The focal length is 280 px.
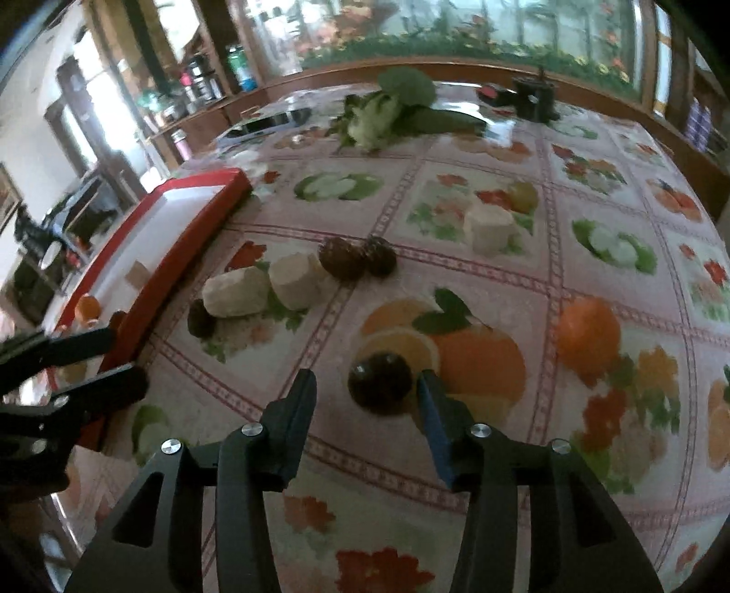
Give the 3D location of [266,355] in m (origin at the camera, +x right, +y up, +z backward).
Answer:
(-0.054, -0.028, -0.148)

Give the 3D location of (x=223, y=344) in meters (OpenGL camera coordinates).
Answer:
(-0.087, -0.025, -0.157)

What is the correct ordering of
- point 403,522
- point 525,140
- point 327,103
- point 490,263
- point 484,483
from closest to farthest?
1. point 484,483
2. point 403,522
3. point 490,263
4. point 525,140
5. point 327,103

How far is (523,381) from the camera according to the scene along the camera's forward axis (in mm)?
114

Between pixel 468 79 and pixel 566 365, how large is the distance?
3.694 ft

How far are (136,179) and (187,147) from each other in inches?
88.69

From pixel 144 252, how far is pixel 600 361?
15.69 inches

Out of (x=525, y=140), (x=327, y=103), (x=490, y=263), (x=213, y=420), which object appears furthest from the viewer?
(x=327, y=103)

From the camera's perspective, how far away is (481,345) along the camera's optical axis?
0.13 m

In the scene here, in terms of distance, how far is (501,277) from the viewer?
0.15 m

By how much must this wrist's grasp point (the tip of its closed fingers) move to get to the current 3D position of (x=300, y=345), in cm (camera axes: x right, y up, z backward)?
(-3.5, 1.4, -1.8)

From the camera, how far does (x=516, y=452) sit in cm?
6.7

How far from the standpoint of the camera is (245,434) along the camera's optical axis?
2.86 inches

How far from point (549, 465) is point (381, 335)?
10.1cm

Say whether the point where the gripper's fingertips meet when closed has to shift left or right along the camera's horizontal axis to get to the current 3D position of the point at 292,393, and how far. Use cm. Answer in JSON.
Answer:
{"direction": "left", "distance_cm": 2.8}

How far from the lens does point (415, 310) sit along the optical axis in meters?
0.15

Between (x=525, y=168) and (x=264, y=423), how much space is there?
27.4cm

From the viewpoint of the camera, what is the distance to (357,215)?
198mm

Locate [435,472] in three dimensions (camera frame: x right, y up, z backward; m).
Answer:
(0.031, -0.071, -0.101)

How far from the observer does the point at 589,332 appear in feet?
0.31

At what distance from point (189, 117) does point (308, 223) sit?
160.8 centimetres

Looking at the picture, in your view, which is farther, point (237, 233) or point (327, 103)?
point (327, 103)

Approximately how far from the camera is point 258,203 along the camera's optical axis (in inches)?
9.46

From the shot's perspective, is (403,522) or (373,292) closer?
(403,522)

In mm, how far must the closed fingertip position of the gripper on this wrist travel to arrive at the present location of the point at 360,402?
14

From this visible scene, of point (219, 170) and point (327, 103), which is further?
point (327, 103)

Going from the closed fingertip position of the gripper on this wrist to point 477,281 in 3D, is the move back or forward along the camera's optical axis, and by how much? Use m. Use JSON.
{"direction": "forward", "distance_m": 0.020}
